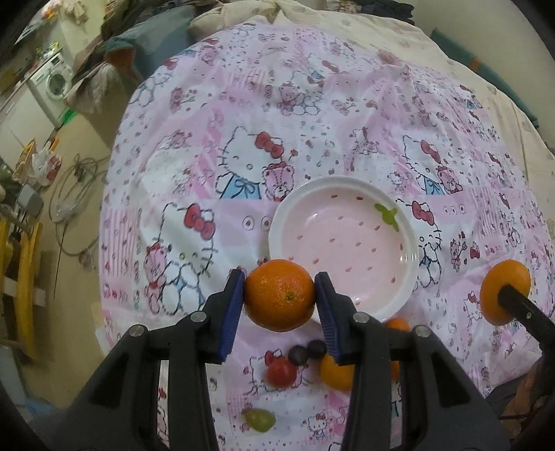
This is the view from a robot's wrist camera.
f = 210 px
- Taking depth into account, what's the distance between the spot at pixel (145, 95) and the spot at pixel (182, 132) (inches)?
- 4.4 in.
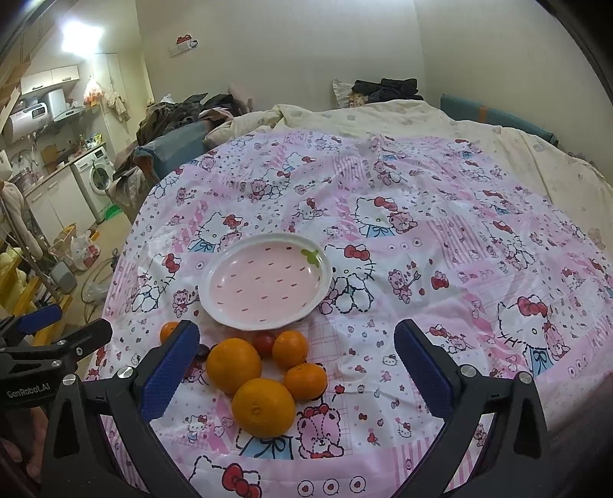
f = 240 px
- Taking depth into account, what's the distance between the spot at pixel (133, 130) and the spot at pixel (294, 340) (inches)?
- 137.6 in.
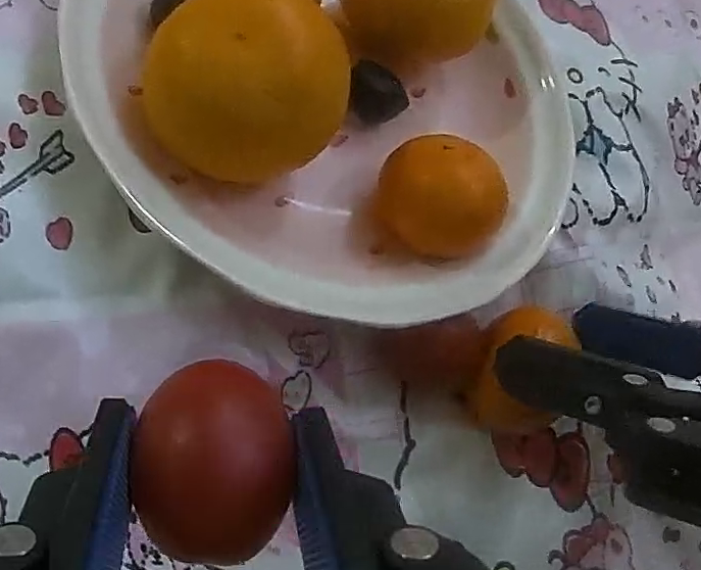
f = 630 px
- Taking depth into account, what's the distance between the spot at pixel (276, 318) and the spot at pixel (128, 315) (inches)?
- 1.9 in.
